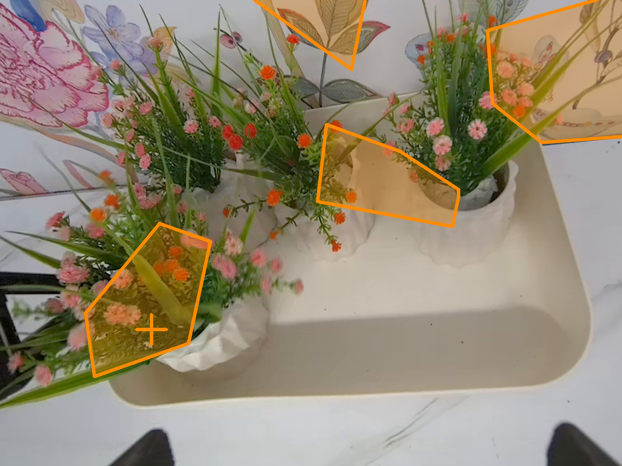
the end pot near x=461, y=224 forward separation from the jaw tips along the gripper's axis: 21 centimeters.
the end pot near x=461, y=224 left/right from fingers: Right: 8 centimeters.
